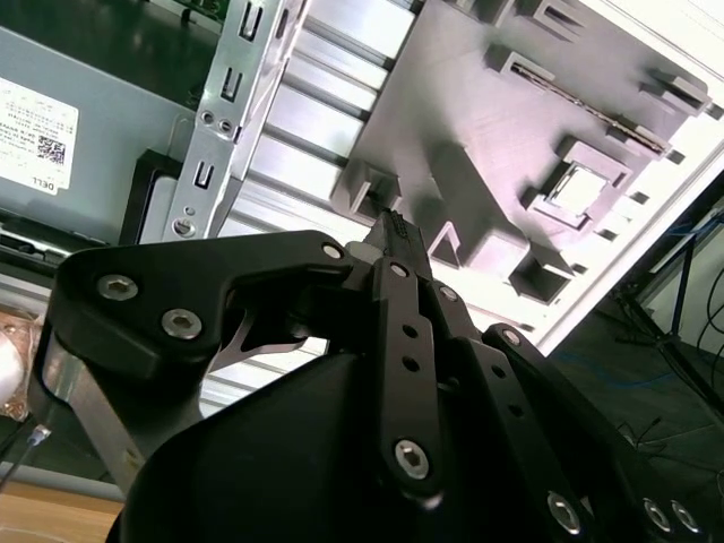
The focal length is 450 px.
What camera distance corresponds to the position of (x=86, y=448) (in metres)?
0.09

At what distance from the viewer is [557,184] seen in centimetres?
35.3

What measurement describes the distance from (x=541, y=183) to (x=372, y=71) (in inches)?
6.39

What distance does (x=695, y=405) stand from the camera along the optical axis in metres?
1.87

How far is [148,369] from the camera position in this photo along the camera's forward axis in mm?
70

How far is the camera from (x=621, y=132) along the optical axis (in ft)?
1.06

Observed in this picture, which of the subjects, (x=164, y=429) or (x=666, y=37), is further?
(x=666, y=37)

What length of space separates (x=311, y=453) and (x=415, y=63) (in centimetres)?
30.1

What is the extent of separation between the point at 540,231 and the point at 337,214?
0.579ft

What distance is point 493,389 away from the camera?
0.294 ft

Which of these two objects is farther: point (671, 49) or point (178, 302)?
point (671, 49)

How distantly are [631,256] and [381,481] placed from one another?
43.5cm

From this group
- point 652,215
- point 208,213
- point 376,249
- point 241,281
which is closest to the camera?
point 241,281

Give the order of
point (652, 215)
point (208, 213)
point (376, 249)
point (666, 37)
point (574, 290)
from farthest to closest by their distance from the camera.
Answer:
point (574, 290), point (652, 215), point (666, 37), point (208, 213), point (376, 249)

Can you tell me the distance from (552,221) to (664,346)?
1.03 m

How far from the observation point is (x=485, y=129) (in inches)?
13.30

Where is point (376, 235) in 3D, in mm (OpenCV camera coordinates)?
(6, -12, 162)

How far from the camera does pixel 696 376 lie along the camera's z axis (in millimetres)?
1074

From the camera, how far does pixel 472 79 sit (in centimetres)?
31.7

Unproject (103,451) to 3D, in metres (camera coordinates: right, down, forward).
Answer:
(-0.044, 0.032, 0.076)

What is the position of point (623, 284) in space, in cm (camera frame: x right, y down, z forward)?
(82.0, 5.2, 138.6)

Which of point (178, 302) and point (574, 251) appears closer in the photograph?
point (178, 302)

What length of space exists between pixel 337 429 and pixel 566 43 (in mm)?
328
